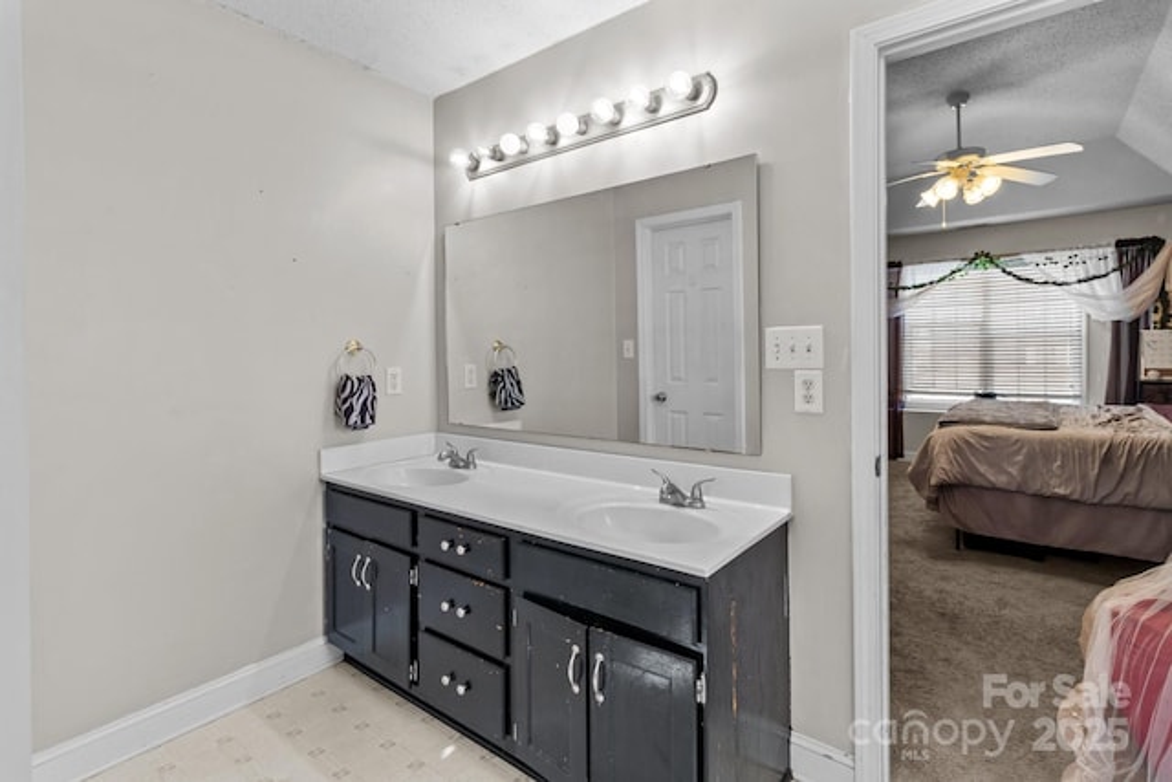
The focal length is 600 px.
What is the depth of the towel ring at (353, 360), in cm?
245.5
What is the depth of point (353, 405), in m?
2.375
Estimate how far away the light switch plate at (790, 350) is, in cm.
174.7
